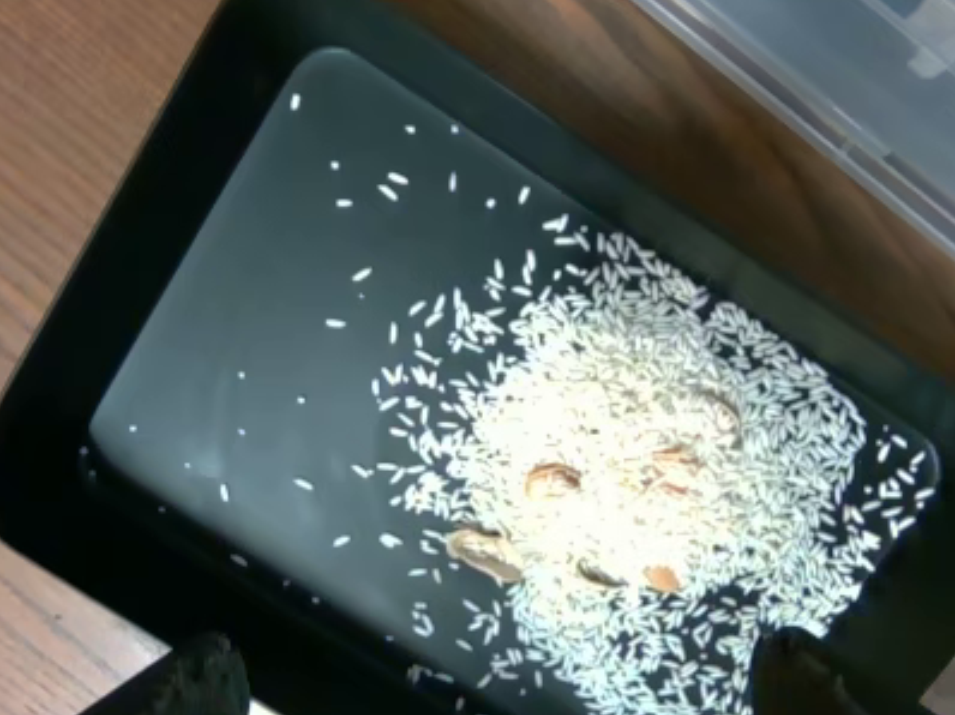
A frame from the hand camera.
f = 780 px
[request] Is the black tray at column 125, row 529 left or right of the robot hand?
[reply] left
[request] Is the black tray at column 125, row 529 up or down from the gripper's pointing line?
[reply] down
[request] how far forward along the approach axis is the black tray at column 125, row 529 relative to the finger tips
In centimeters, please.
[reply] approx. 14.4 cm
